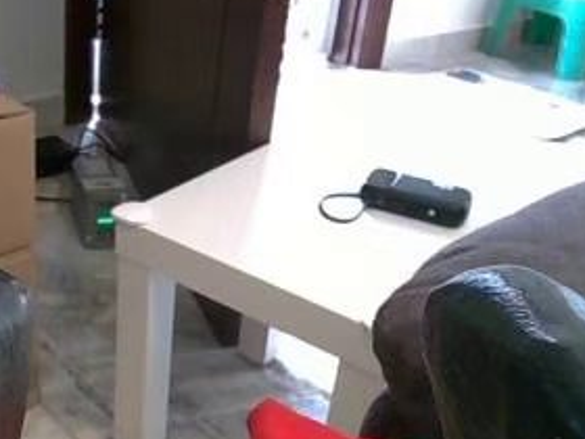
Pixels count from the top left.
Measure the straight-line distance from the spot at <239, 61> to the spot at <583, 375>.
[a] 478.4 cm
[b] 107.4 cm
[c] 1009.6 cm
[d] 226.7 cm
[b]
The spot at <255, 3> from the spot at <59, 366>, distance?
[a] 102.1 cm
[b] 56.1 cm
[b]
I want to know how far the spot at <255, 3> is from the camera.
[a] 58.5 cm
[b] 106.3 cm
[b]
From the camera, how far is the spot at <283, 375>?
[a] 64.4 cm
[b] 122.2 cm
[b]
